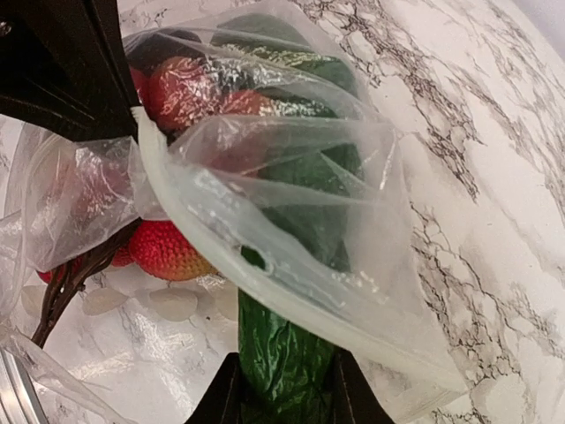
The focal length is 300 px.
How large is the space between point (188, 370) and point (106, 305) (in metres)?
0.072

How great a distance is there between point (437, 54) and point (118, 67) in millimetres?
283

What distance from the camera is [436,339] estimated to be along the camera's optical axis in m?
0.176

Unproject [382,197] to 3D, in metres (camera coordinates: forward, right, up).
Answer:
(0.191, 0.070, 0.008)

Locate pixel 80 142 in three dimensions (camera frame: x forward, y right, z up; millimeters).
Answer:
(93, -70, 24)

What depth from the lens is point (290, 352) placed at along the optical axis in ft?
0.235

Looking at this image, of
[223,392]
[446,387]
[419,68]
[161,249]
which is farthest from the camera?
[419,68]

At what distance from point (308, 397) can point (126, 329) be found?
0.158 m

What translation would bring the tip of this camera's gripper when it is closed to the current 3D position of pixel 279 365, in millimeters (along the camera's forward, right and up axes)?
(-22, 0, 12)

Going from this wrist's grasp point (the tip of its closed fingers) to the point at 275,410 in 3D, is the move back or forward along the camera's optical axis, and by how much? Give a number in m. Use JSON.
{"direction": "back", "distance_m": 0.030}

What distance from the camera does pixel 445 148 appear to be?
21.3 cm

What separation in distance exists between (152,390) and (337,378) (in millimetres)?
157

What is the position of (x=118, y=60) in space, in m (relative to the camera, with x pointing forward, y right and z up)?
(0.081, -0.050, 0.048)

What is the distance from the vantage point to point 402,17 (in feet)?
0.832

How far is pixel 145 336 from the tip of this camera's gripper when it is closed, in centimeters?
12.4

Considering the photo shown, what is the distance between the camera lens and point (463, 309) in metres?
0.181

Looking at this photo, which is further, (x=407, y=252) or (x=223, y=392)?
(x=407, y=252)

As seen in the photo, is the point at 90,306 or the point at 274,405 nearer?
the point at 274,405

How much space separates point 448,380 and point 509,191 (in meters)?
0.160

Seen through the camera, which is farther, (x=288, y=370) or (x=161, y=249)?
(x=161, y=249)

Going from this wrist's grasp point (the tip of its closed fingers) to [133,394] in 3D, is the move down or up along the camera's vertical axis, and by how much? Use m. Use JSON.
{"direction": "down", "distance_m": 0.073}

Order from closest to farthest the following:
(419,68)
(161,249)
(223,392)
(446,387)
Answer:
(223,392) → (161,249) → (446,387) → (419,68)

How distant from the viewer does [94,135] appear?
0.288 feet

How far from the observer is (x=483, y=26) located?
0.261 metres

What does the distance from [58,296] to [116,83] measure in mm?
104

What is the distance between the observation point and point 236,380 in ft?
0.234

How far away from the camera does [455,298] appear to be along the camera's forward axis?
184 millimetres
